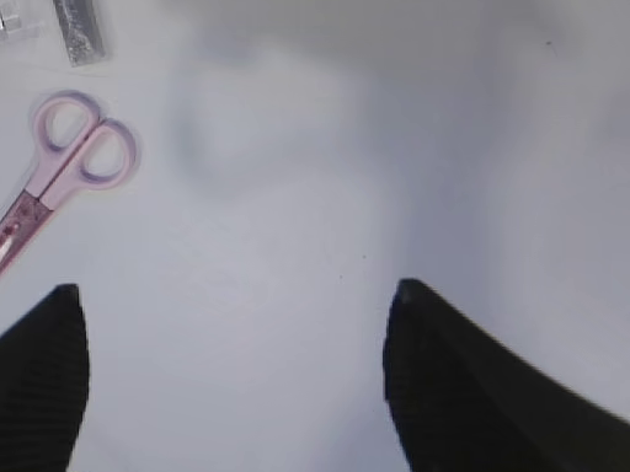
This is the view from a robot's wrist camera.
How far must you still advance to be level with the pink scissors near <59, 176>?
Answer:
17 cm
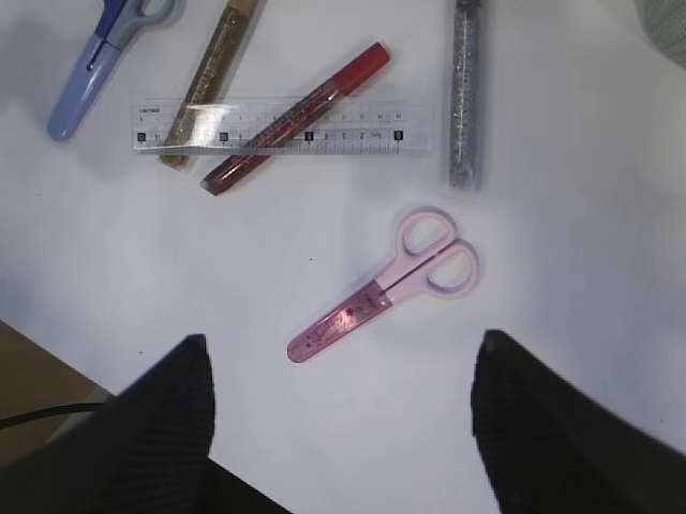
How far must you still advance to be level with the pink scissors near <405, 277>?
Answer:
16 cm
